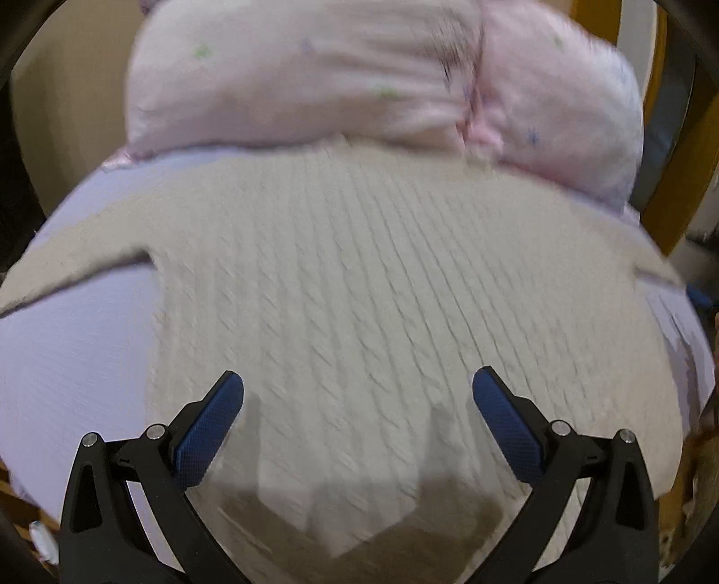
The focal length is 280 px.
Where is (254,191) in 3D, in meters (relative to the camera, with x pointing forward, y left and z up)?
(0.227, 0.092, 0.093)

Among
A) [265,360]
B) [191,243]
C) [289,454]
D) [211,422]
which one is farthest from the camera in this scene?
[191,243]

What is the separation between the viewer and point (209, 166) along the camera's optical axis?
25.2 cm

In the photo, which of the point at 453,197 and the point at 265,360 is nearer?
the point at 265,360

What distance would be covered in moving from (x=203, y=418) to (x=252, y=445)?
0.04m

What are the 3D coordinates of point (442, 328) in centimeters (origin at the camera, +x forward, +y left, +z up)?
(15.7, -5.1, -1.9)

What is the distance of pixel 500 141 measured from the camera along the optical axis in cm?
31.5

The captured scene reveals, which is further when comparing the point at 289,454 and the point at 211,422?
the point at 289,454

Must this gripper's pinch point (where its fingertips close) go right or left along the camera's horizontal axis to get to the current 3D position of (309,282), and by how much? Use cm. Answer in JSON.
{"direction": "left", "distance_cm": 2.8}

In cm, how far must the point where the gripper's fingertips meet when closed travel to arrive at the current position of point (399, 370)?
2.4

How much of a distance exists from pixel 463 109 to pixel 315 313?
1.132ft

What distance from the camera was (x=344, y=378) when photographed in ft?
0.43

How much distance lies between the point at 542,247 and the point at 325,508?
26.9 cm

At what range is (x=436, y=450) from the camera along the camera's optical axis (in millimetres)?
113

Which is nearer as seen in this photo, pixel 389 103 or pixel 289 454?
pixel 289 454

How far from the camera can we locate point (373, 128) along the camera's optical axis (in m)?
0.29

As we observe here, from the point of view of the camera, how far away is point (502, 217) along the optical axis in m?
0.24

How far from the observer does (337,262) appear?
0.18 meters

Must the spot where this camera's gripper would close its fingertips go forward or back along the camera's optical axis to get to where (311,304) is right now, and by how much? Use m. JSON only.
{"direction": "forward", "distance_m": 0.028}

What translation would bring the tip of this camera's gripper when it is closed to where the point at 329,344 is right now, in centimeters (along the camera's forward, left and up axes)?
(1.3, 1.4, 0.9)

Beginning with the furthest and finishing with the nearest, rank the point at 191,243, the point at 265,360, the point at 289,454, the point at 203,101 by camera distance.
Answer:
the point at 203,101, the point at 191,243, the point at 265,360, the point at 289,454

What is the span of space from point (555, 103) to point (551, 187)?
136 millimetres

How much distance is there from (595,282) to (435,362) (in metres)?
0.21

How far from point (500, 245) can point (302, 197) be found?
0.576 ft

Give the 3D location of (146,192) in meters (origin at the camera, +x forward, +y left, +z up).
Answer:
(0.222, 0.225, 0.110)

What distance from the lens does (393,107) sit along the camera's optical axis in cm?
27.1

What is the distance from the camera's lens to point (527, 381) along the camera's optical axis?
138 millimetres
